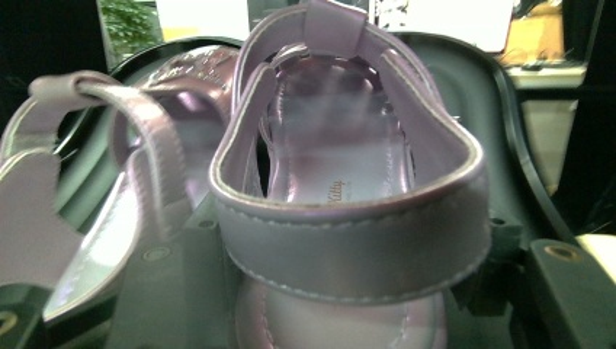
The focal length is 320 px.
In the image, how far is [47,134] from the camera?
0.368 feet

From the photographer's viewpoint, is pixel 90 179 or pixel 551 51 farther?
pixel 551 51

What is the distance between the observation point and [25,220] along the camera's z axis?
0.109 m

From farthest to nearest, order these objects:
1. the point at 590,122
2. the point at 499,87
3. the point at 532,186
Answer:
the point at 590,122 > the point at 499,87 > the point at 532,186

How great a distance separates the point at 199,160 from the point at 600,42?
3.462 feet

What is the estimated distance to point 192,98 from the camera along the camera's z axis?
0.162 meters

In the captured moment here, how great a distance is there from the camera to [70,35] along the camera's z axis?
875mm

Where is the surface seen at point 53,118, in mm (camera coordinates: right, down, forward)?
(-89, -19, 109)

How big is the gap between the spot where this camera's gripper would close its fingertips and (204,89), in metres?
0.094

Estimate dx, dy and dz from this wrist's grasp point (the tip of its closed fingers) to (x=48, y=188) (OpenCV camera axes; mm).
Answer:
(-105, -1, 4)

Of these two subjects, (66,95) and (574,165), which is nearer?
(66,95)

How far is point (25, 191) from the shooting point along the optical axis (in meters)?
0.108

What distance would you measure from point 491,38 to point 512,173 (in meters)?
1.592

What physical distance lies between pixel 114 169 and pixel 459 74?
22.2cm

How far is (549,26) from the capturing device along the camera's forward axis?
1.386 metres

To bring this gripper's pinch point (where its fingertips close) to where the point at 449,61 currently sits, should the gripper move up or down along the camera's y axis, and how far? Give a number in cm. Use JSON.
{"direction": "up", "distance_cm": 8.2}

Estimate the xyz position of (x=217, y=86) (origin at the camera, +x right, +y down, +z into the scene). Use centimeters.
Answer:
(-4.8, -4.6, 16.7)

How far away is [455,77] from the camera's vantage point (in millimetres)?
203

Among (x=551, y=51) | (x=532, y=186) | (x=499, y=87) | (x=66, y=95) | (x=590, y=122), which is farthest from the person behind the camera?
(x=551, y=51)

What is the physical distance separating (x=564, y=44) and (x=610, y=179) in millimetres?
782

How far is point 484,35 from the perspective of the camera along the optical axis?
1.423 m

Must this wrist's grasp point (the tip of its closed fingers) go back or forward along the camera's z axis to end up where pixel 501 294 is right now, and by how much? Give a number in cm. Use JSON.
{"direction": "back", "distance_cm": 3.6}

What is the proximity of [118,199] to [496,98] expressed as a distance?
20.2 centimetres

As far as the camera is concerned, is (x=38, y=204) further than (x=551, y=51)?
No

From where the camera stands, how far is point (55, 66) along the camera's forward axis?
892 mm

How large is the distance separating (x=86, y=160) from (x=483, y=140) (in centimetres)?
22.8

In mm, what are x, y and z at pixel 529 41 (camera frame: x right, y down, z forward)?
(1018, -608, 1436)
